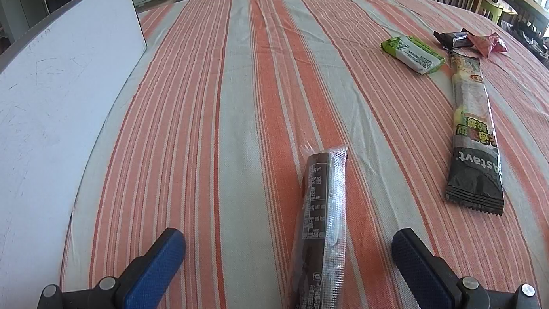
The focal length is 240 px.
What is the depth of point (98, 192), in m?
0.129
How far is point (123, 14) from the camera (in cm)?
17.5
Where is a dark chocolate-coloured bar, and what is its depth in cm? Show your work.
Location: (319, 244)
Edge pixels: (294, 245), (345, 249)
Size in the image = √((345 − 294)² + (249 − 245)²) = 51 px
Actual size ≈ 2.2 cm
Distance = focal length × actual size / size in the image = 240 × 2.2 / 51 = 10.4 cm
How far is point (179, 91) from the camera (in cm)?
18.5
